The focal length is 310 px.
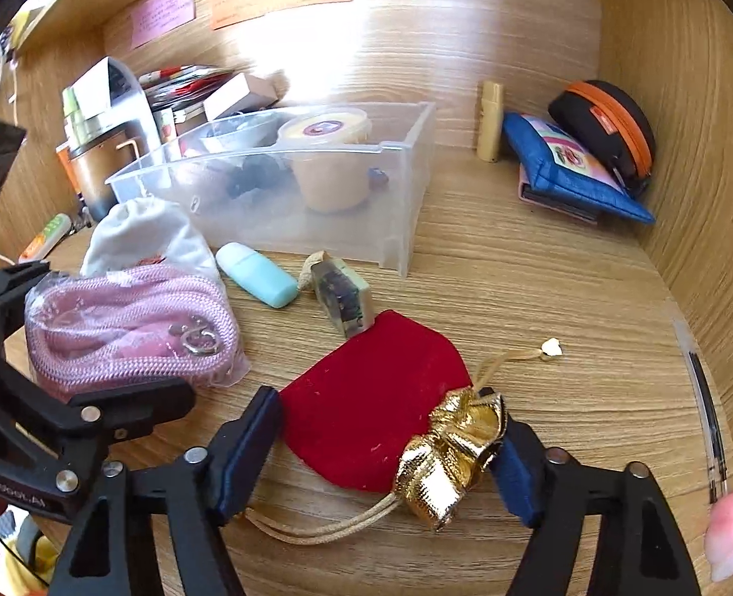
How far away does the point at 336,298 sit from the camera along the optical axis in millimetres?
141

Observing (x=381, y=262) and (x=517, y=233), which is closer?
(x=381, y=262)

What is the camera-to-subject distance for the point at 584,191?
0.190 m

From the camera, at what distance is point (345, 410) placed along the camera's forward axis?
111 millimetres

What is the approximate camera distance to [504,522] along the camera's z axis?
83 millimetres

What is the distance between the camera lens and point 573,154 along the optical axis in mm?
202

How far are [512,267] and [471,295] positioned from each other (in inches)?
1.68

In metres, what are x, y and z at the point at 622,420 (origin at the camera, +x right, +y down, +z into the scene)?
(0.124, 0.057, 0.104)

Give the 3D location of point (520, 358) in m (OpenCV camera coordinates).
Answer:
(0.075, 0.029, 0.137)

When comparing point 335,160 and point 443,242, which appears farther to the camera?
point 443,242

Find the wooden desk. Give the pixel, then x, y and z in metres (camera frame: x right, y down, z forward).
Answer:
(556,292), at (0.119, -0.005, 0.170)

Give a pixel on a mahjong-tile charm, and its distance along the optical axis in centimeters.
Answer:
(344,302), 14.0 centimeters

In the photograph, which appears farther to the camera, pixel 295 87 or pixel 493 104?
pixel 295 87

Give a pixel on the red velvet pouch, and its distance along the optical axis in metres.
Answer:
(369, 398), 0.113 metres

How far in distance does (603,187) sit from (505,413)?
221 millimetres

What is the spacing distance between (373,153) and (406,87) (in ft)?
0.948

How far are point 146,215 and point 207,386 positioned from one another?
12.1 cm

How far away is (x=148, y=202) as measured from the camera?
0.168 m

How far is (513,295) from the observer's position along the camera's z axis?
169 mm

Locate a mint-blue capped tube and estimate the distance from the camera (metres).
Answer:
[258,277], 0.172 metres

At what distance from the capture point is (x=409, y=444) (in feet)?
0.281
